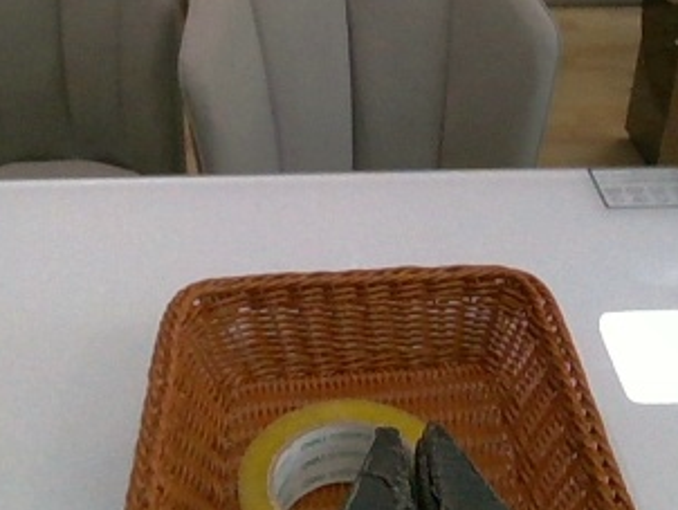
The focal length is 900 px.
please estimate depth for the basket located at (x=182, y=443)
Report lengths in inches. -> 19.2 in
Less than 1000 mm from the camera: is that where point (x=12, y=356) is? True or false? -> true
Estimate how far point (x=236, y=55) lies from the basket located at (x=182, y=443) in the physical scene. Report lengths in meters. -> 0.664 m
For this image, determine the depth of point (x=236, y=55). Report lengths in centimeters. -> 105.8 cm
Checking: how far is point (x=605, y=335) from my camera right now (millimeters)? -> 646 mm
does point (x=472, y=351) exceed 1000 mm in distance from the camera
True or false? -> false
